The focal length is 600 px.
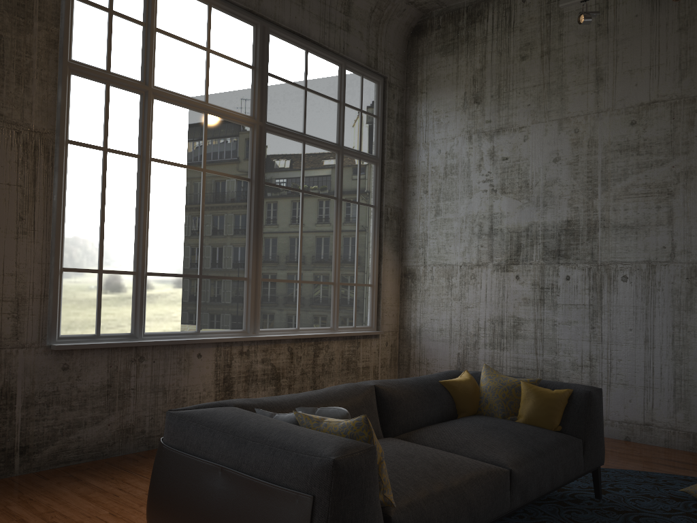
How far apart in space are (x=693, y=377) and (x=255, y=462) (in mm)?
5063

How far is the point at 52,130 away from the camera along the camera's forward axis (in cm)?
472

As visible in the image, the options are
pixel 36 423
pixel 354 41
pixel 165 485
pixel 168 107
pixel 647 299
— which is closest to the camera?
pixel 165 485

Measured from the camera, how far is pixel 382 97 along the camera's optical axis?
799 centimetres

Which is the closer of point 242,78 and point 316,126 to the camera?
point 242,78

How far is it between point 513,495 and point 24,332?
3.67 meters

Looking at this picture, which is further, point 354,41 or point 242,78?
point 354,41

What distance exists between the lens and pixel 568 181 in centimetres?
680

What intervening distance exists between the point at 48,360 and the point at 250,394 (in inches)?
83.0

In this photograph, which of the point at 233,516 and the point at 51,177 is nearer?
the point at 233,516

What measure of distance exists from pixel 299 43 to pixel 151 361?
3893mm

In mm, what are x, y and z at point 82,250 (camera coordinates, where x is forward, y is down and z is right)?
(4975, -253, -2198)

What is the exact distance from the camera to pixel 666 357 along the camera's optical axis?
608 cm

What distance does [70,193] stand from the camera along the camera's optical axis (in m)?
4.90

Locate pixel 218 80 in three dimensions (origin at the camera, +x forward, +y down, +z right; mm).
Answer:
(6011, -1994, -1299)

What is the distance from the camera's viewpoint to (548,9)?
23.1ft

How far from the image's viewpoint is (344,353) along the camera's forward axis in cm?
739

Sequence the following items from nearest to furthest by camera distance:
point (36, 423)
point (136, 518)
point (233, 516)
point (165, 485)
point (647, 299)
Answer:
point (233, 516) < point (165, 485) < point (136, 518) < point (36, 423) < point (647, 299)

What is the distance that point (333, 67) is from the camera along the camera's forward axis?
7313 mm

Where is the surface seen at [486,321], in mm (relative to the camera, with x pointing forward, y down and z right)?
(7392, 491, 1689)

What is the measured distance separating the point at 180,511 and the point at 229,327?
339 cm

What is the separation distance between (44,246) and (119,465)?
184cm

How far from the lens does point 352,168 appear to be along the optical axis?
7588 mm
